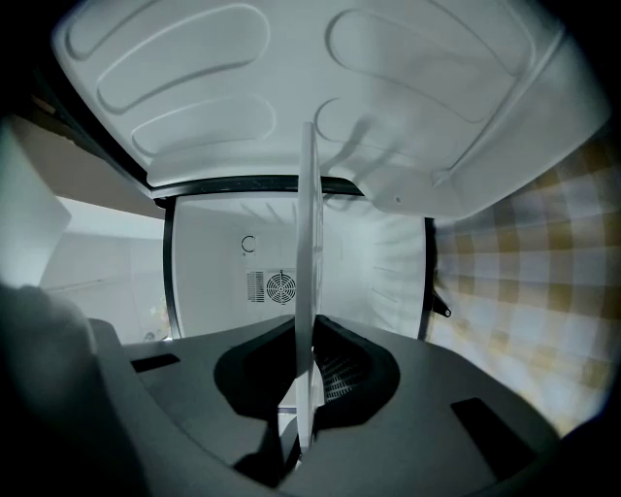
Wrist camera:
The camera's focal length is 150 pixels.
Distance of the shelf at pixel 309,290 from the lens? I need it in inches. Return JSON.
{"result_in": 3.4}
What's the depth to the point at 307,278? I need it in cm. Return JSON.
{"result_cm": 8.6}
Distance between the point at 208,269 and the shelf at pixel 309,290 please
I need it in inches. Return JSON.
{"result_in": 12.3}
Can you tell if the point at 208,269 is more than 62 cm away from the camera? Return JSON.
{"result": false}
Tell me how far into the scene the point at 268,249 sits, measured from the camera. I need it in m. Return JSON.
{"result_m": 0.270}
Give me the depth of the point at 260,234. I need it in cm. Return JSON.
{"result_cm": 27.0}
